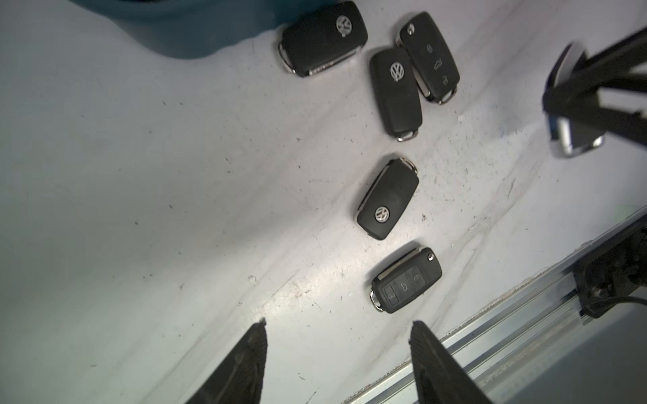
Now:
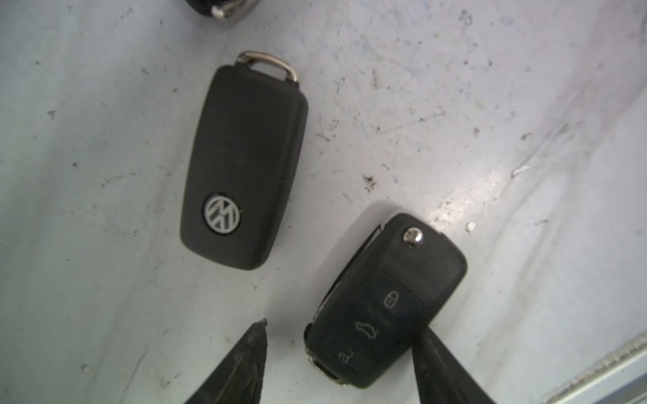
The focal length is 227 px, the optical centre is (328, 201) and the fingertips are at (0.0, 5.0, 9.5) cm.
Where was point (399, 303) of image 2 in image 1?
[419, 279]
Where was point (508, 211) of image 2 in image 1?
[464, 242]
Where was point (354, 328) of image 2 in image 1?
[399, 285]
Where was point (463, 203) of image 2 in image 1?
[451, 235]
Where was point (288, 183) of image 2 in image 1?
[404, 209]
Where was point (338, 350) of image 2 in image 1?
[388, 292]
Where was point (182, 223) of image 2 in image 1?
[362, 213]
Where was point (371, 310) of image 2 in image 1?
[408, 279]
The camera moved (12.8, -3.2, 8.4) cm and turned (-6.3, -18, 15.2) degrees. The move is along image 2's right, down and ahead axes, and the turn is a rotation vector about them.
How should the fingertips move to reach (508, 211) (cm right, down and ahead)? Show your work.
In image 1: (464, 242)
Lens distortion: small
Without the rotation = (464, 242) rotated by (6.3, 18, -15.2) degrees = (591, 166)
Shift in x = 591 - 508 = 83 px
Pixels from centre = 591 - 328 = 263 px
Depth = (focal length * move right - pixels from centre * move ahead) / shift = (227 * 12.8 - 263 * 8.4) / 83 = (2905.6 - 2209.2) / 83 = 696.4 / 83 = 8.4 cm
Right of the camera = (x - centre x) * depth / focal length = (508 - 328) * 8.4 / 227 = 6.7 cm
Down from the camera = (y - centre y) * depth / focal length = (211 - 201) * 8.4 / 227 = 0.4 cm
Offset = (right, down, depth) - fingertips = (6.7, 0.4, 8.4) - (0.0, 5.0, 9.5) = (6.7, -4.6, -1.1) cm
Between the fingers? no
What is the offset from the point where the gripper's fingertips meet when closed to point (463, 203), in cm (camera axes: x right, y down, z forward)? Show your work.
In image 1: (451, 235)
Lens distortion: small
Without the rotation = (451, 235) rotated by (6.3, 18, -15.2) degrees = (568, 162)
Shift in x = 568 - 463 = 105 px
Pixels from centre = 568 - 328 = 240 px
Depth = (focal length * move right - pixels from centre * move ahead) / shift = (227 * 12.8 - 240 * 8.4) / 105 = (2905.6 - 2016) / 105 = 889.6 / 105 = 8.5 cm
Right of the camera = (x - centre x) * depth / focal length = (463 - 328) * 8.5 / 227 = 5.1 cm
Down from the camera = (y - centre y) * depth / focal length = (203 - 201) * 8.5 / 227 = 0.1 cm
Offset = (right, down, depth) - fingertips = (5.1, 0.1, 8.5) - (0.0, 5.0, 9.5) = (5.1, -4.9, -1.0) cm
Between the fingers? no
